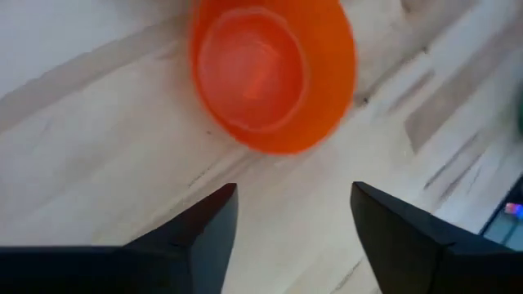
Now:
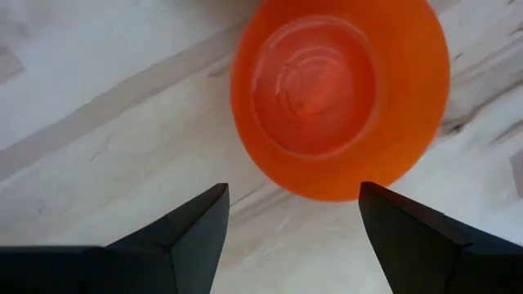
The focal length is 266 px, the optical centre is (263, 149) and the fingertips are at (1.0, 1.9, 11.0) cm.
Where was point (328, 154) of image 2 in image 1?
[273, 126]
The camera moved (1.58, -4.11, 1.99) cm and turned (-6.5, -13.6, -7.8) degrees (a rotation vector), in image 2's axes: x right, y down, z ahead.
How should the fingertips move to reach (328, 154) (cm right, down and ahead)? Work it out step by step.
Match in image 1: (273, 126)
Lens distortion: small
Corrected for the turn = (273, 126) rotated by (6.5, 13.6, 7.8) degrees = (344, 100)
Shift in y = 100 − 154 = -54 px
Pixels from centre = 100 − 149 = -49 px
Depth = (focal length × move down − pixels from centre × move ahead) / shift = (266 × (-4.11) − (-49) × 1.99) / (-54) = (-1093.26 − (-97.51)) / (-54) = -995.75 / (-54) = 18.4 cm
Right of the camera = (x − centre x) × depth / focal length = (328 − 263) × 18.4 / 266 = 4.5 cm
Down from the camera = (y − centre y) × depth / focal length = (154 − 149) × 18.4 / 266 = 0.3 cm
From the fingertips = (right, down, depth) − fingertips = (4.5, 0.3, 18.4) − (1.0, 1.9, 11.0) = (3.5, -1.6, 7.4) cm
Between the fingers? no
